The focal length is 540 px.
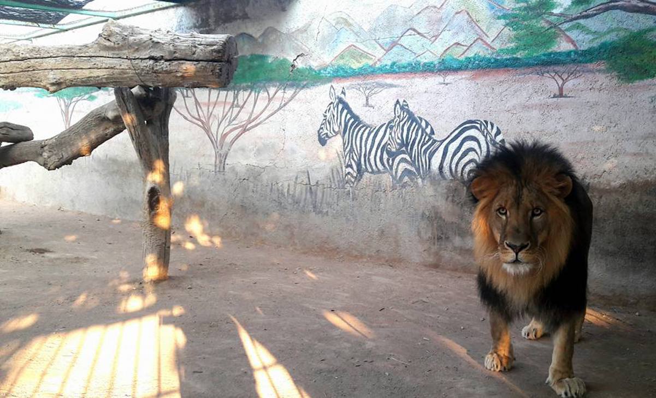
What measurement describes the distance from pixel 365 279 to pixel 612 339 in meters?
2.49

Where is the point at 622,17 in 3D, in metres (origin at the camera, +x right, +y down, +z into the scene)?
(2.70, -1.67, 5.00)

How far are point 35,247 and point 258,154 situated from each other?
325 centimetres

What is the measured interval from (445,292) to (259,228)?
121 inches

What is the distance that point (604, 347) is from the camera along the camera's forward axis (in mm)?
4195

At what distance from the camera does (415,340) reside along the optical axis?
4262 millimetres

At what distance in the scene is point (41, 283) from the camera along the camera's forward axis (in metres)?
5.68

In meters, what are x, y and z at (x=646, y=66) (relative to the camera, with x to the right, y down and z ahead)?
(2.86, -1.19, 4.89)

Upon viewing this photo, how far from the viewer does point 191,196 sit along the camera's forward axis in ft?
27.3

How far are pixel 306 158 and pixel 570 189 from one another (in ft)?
14.3

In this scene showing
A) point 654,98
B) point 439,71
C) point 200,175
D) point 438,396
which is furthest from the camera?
point 200,175

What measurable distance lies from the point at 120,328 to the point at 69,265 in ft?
8.46

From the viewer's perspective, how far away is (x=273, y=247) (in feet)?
24.5

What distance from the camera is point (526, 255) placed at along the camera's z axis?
3.10 meters

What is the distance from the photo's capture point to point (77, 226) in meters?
8.98

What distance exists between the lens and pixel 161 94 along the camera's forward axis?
5.42 metres

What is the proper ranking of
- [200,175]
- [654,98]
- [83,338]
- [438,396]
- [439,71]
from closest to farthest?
[438,396] < [83,338] < [654,98] < [439,71] < [200,175]

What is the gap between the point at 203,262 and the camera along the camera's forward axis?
677 centimetres

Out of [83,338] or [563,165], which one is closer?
[563,165]

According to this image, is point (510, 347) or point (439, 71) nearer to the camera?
point (510, 347)

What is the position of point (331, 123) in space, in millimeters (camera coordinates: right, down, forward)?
(49, -966, 6934)

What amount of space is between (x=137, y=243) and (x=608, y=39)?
6396 mm
